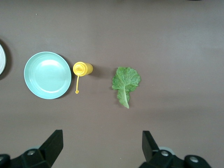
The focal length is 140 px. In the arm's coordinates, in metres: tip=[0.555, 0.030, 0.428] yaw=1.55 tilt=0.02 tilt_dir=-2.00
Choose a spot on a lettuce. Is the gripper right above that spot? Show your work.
Lettuce: pixel (125, 82)
Where the gripper would land: (111, 87)
Offset right in the picture: about 0.061 m
Offset up in the picture: about 0.024 m
Picture right, in the arm's axes = (cos(yaw), sin(yaw)) = (cos(1.55), sin(1.55)) = (0.021, 1.000)
Picture up, in the arm's axes = (-sin(yaw), cos(yaw)) = (-1.000, 0.021)
Move = offset right * picture right + offset up * picture up = 0.061 * (0.021, 1.000) + 0.024 * (-1.000, 0.021) = (-0.023, 0.062) m
Target = tip + move = (0.555, 0.030) + (-0.023, 0.062) = (0.532, 0.092) m
Length of the move = sqrt((-0.023)^2 + 0.062^2) = 0.066 m
Lined up (within 0.02 m)? 0.066 >= 0.02, so no
